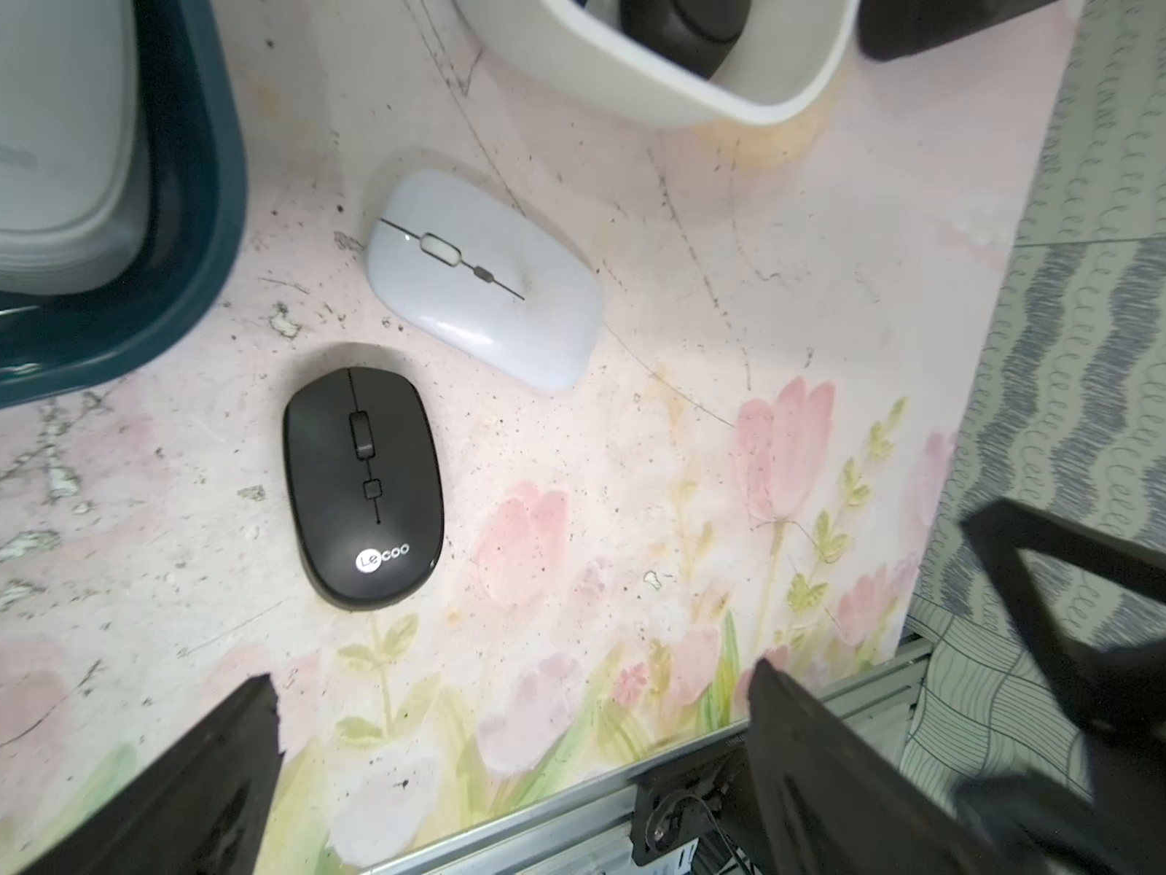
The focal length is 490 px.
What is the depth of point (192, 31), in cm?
10.8
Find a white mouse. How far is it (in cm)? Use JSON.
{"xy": [470, 271], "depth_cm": 19.0}
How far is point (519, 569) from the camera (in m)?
0.264
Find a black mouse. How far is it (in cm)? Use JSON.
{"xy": [358, 442], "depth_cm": 18.7}
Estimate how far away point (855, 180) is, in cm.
31.4
